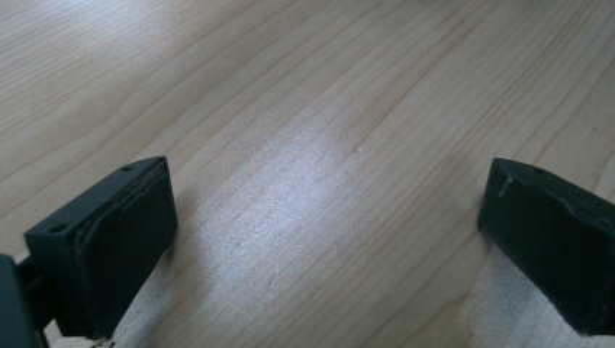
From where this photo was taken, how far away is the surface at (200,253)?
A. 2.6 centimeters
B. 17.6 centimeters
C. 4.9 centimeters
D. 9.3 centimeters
D.

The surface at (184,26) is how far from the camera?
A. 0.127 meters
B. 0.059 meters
A.

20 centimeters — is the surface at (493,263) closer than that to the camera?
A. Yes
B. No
A.

